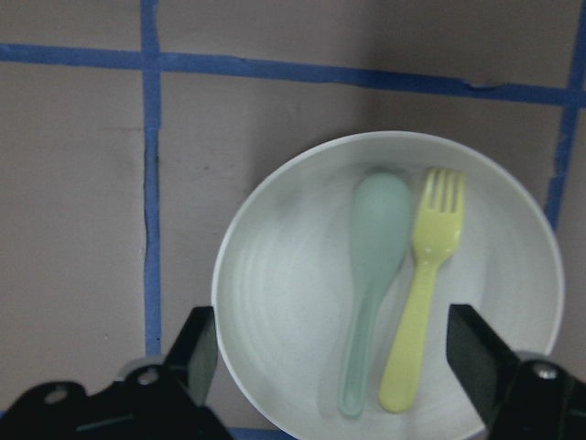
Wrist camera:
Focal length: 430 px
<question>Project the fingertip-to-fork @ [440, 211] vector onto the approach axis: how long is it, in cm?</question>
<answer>9.0</answer>
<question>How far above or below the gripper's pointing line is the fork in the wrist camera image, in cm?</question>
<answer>up by 2.5</answer>
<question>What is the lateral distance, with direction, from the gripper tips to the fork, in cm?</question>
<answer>right by 6.5</answer>
